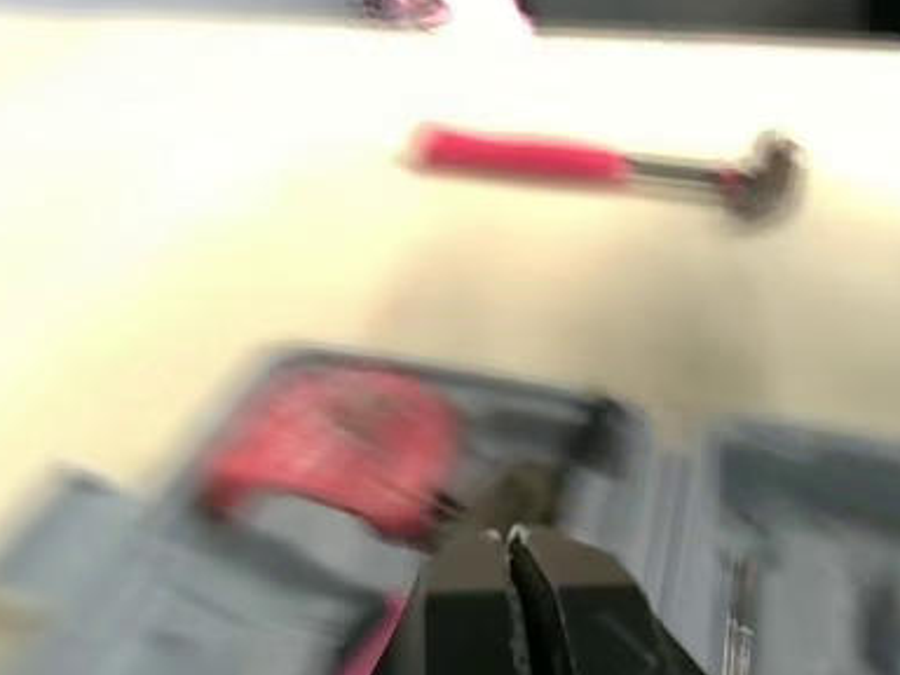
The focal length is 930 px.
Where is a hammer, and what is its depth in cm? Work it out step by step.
Location: (751, 186)
Edges: (422, 168), (795, 176)
Size in pixels = sqrt((795 - 422)^2 + (176 - 168)^2) = 373 px
Physical size ≈ 17.1 cm
Distance from the camera = focal length * physical size / size in pixels = 930 * 17.1 / 373 = 42.6 cm
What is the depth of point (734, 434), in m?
0.245
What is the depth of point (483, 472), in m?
0.239
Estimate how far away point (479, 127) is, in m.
0.490
